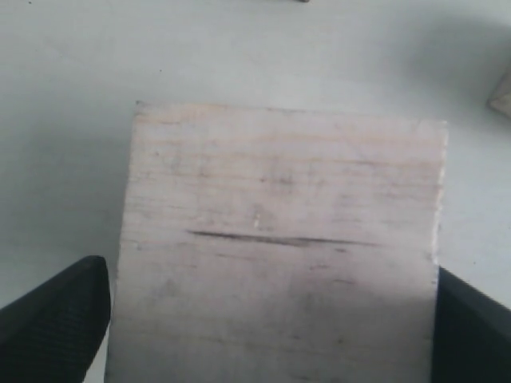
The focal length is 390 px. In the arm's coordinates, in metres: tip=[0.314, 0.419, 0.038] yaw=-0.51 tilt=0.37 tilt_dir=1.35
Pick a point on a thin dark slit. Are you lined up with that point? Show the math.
Thin dark slit: pixel (279, 239)
Where the gripper would land: (252, 280)
Offset right in the picture ≈ 0.009 m
Offset up in the picture ≈ 0.017 m
Picture right, in the arm's axes = (cos(yaw), sin(yaw)) = (cos(-0.51), sin(-0.51)) = (0.873, -0.488)
Picture up, in the arm's axes = (-sin(yaw), cos(yaw)) = (0.488, 0.873)
Move = offset right × picture right + offset up × picture up = 0.009 × (0.873, -0.488) + 0.017 × (0.488, 0.873) = (0.016, 0.010) m
Goal = tip + move = (0.314, 0.419) + (0.016, 0.010) = (0.330, 0.429) m
Distance to move = √(0.016² + 0.010²) = 0.019 m
Lined up (within 0.02 m)? 0.019 < 0.02, so yes
